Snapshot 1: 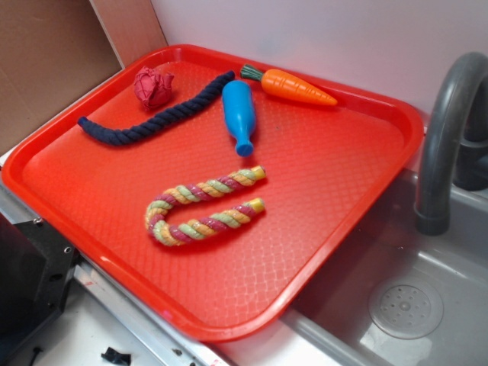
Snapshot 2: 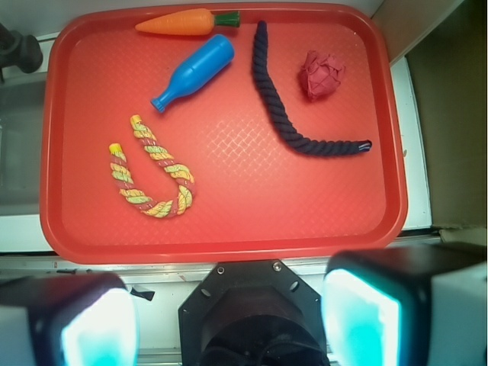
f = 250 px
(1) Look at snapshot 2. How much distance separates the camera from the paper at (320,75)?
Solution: 28cm
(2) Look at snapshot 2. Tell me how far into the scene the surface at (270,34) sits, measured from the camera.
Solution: 31cm
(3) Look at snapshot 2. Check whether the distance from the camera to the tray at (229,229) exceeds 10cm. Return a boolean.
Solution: true
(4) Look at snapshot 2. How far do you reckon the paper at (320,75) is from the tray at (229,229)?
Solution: 21cm
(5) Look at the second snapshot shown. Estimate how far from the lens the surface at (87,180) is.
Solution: 29cm
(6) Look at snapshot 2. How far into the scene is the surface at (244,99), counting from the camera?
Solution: 30cm
